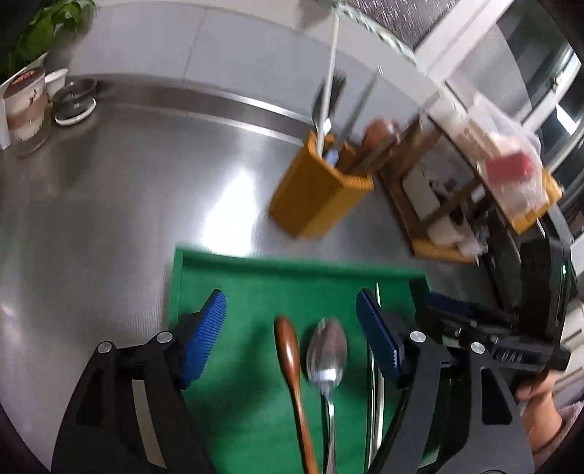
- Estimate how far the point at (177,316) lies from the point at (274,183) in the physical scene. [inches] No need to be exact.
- The distance is about 9 inches.
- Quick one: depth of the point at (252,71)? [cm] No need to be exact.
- It's 29 centimetres away.
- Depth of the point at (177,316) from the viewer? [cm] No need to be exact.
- The camera is 13 centimetres from the point at (177,316).
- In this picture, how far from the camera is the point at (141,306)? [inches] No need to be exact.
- Around 6 inches.
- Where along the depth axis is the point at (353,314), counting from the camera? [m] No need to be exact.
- 0.24 metres.
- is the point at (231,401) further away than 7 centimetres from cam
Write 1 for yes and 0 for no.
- 1
